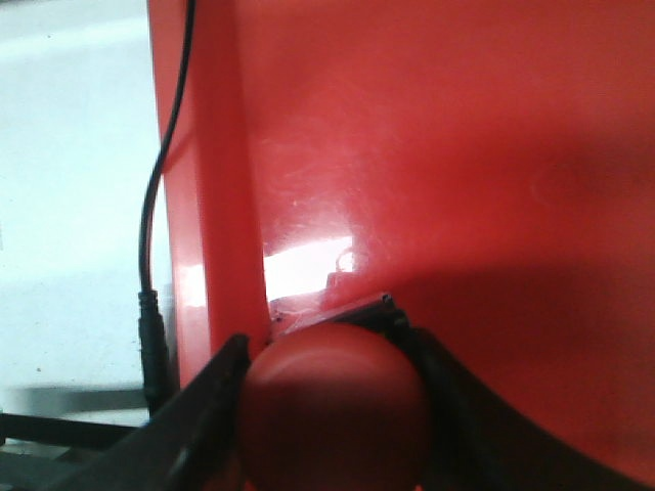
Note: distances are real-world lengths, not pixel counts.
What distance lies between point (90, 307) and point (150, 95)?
0.092 metres

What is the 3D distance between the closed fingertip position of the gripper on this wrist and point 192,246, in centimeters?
7.9

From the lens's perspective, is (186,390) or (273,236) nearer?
(186,390)

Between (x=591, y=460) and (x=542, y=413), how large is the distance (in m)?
0.134

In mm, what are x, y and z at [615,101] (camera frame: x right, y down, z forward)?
(105, -48, 183)

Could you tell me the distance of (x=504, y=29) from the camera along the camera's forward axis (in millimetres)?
189

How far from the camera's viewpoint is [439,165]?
192 mm

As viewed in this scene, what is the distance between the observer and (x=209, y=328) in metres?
0.171

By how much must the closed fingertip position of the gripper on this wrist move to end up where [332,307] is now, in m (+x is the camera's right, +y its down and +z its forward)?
(0.000, -0.003, 0.080)

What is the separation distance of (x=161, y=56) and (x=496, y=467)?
166 mm

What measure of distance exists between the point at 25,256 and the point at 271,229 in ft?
0.357

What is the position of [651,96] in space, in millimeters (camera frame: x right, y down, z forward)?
(117, -49, 182)

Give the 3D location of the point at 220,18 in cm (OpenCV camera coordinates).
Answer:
(-3.9, -8.1, 19.2)

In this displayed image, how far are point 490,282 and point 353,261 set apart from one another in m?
0.052

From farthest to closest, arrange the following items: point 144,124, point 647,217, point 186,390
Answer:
point 144,124 → point 647,217 → point 186,390

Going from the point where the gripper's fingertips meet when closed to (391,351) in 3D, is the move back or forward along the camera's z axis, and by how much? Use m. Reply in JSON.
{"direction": "back", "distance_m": 0.026}

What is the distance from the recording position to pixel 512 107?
0.188 metres

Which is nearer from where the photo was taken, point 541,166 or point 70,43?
point 541,166

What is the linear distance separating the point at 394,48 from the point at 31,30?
155 mm

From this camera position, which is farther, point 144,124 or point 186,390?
point 144,124

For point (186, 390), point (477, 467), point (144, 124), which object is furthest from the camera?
point (144, 124)

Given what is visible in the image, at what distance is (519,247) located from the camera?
0.617 feet

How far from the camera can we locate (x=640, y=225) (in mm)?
182

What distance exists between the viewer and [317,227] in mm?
197

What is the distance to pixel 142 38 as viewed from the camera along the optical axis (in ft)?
0.689

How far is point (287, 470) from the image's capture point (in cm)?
8.1

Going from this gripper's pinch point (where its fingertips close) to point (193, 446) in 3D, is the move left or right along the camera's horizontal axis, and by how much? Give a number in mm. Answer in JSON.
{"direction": "left", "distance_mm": 21}
